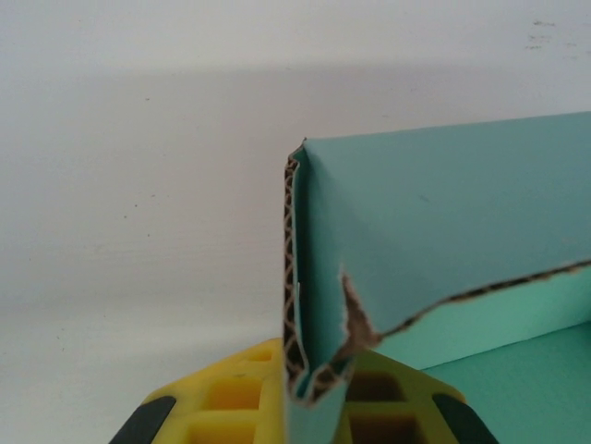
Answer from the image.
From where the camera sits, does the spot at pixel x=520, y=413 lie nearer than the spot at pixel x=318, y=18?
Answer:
yes
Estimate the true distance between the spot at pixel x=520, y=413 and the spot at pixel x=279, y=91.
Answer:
8.5 in
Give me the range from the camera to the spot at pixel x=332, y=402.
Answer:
2.4 in
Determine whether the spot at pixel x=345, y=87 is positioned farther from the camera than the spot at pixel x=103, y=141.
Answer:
yes
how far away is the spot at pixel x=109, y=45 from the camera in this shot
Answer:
9.3 in
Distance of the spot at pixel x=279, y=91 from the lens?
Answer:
9.7 in
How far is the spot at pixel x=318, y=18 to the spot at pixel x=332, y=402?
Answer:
11.0 in
